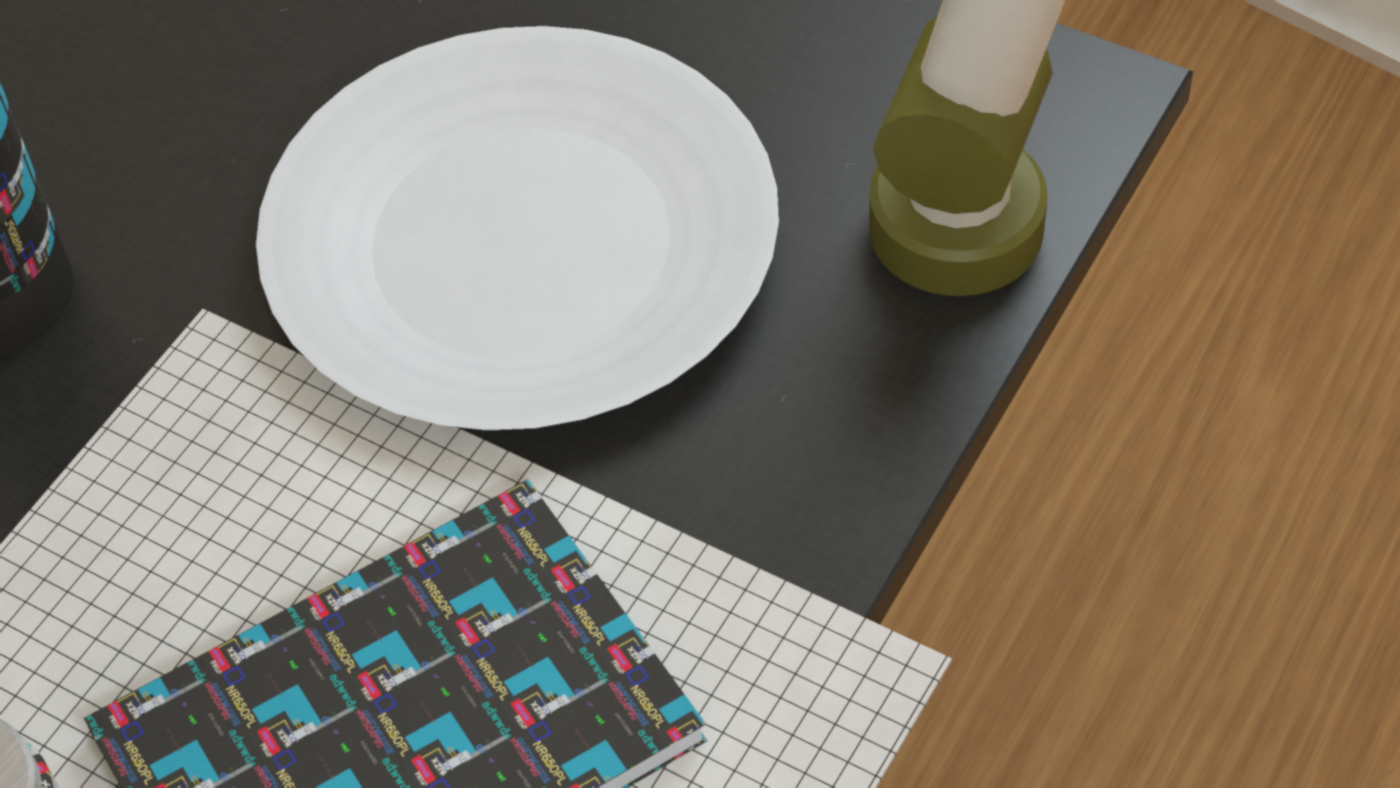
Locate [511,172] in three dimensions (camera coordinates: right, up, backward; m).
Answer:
(-0.099, 0.117, -1.340)

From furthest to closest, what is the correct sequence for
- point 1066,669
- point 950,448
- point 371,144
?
point 1066,669 → point 371,144 → point 950,448

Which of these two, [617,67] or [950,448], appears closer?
[950,448]

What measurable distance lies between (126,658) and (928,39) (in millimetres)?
480

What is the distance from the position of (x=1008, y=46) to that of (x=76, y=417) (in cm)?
49.3

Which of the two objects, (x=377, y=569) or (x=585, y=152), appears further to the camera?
(x=585, y=152)

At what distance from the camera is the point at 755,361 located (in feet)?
4.151

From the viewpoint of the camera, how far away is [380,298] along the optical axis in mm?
1293

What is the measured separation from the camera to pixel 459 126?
4.452 feet

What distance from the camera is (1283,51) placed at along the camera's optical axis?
2201mm

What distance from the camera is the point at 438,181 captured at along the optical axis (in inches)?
52.68

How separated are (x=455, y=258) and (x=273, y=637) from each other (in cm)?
24.2

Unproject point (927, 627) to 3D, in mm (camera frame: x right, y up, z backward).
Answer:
(168, -173, -1879)

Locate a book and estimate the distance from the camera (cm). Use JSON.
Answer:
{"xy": [421, 678], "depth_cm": 114.5}

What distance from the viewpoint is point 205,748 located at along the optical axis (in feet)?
3.703

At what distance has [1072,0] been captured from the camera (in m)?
2.248

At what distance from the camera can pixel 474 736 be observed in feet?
3.696

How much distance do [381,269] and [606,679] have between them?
28.0cm
